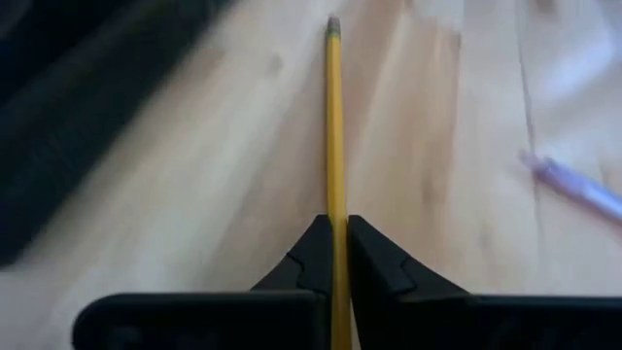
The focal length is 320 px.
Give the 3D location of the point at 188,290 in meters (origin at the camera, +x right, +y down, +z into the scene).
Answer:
(-0.037, 0.033, 0.092)

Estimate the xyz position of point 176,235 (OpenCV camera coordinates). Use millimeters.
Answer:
(-42, 18, 97)

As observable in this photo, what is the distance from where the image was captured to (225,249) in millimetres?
99

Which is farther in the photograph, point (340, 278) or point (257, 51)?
point (257, 51)

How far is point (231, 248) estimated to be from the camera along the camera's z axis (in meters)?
0.10

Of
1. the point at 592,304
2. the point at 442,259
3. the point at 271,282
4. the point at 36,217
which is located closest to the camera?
the point at 592,304

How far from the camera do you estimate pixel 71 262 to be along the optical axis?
8.7 centimetres

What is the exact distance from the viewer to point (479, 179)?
0.459 ft

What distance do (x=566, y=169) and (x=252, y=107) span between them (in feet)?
0.51

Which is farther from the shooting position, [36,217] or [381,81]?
[381,81]

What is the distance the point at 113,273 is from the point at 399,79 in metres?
0.15

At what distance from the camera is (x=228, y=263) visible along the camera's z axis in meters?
0.10

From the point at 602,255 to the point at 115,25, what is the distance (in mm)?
218

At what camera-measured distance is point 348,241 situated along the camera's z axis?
0.09m

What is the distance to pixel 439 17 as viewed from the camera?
0.651ft

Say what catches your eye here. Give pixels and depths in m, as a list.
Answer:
- yellow pencil (335, 146): 0.124 m

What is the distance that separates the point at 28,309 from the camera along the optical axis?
0.265 ft

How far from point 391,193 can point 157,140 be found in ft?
0.29
